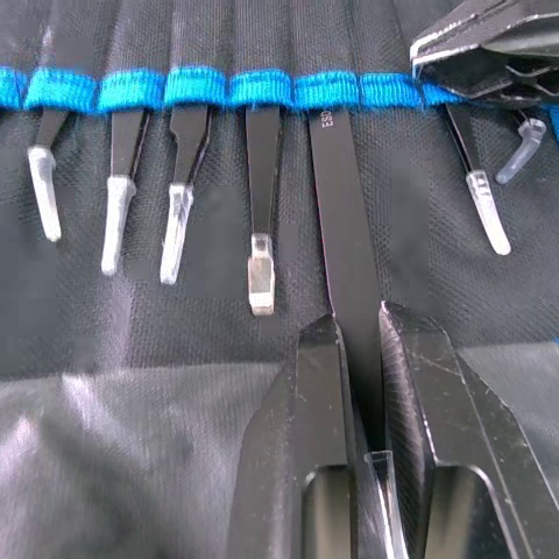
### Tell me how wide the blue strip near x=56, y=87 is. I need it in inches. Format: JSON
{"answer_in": 0.7}

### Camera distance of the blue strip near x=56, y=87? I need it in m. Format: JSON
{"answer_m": 0.123}

